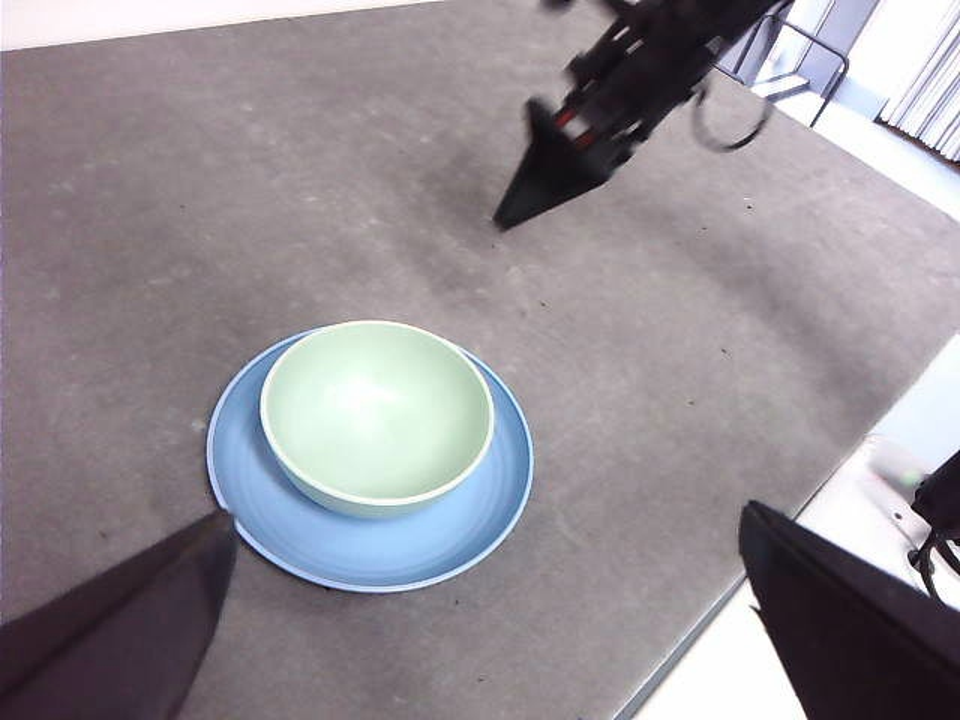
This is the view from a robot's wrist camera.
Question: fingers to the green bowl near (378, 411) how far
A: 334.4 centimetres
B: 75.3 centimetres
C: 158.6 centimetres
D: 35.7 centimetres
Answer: D

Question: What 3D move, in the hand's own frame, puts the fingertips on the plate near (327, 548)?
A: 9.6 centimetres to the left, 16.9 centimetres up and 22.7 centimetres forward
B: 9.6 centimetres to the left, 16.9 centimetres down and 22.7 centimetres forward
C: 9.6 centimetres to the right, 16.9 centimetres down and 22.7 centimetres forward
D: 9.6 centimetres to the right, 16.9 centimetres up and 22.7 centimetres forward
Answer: B

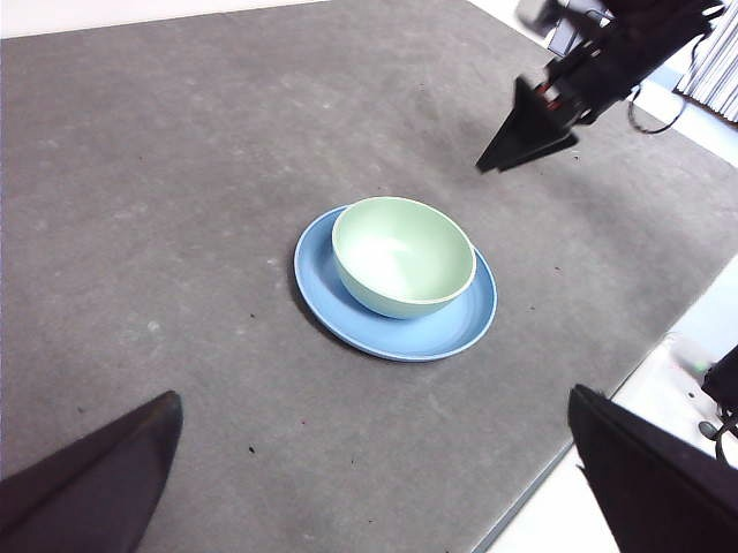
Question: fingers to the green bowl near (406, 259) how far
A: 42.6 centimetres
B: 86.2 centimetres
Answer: A

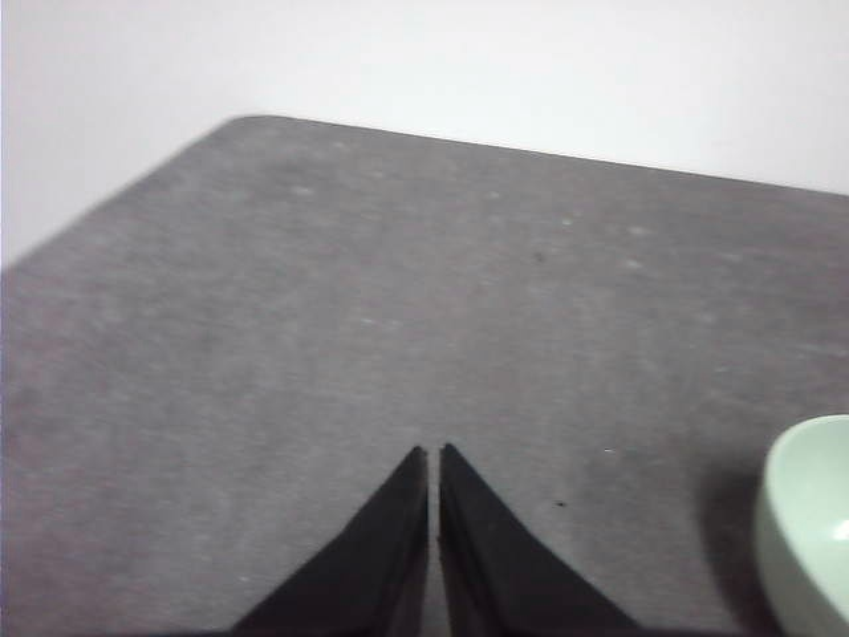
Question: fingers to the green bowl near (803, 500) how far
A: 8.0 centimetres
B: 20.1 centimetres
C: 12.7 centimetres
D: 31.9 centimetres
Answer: B

